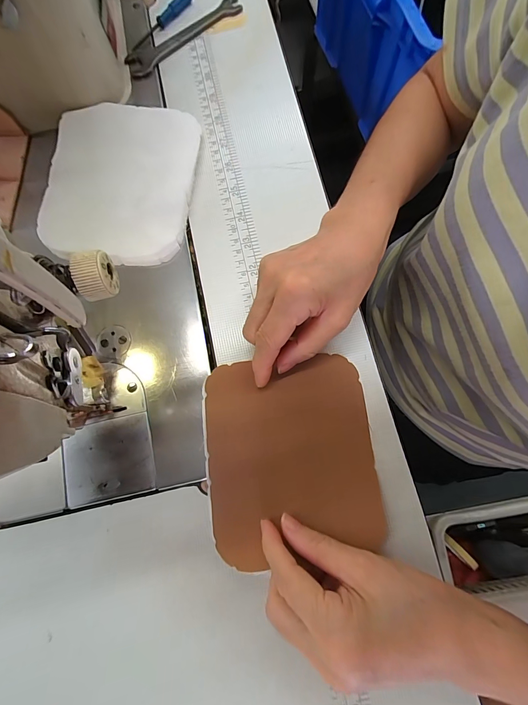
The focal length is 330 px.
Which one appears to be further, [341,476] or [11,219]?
[11,219]

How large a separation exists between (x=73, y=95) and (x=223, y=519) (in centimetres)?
36.0

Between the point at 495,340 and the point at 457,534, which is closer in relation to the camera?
the point at 495,340

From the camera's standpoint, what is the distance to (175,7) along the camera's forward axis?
1.081ft

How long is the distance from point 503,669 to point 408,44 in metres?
0.606

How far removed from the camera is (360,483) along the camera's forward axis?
22.8cm

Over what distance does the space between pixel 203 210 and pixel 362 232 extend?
14.1 centimetres

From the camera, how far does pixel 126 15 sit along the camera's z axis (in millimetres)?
337

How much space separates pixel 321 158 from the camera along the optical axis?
3.662 ft

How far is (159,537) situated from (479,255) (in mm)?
279

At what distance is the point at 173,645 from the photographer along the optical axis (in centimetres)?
21.1

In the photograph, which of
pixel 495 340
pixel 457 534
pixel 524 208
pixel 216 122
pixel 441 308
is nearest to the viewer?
pixel 524 208

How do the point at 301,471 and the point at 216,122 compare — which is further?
the point at 216,122

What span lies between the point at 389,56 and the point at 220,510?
2.001 ft

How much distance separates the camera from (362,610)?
163 mm

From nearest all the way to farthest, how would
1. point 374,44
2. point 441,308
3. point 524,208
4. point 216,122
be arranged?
point 524,208
point 441,308
point 216,122
point 374,44

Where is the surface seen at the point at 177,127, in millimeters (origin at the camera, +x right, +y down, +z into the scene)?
(-76, -198, 296)

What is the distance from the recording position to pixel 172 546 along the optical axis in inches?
9.00

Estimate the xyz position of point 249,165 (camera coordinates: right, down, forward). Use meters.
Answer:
(-0.012, -0.165, 0.296)

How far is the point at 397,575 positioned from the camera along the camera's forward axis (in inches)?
7.03

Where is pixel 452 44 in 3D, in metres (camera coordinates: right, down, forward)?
(0.140, -0.228, 0.249)

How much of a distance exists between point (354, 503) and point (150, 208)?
27.7 cm

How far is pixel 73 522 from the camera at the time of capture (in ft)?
0.765
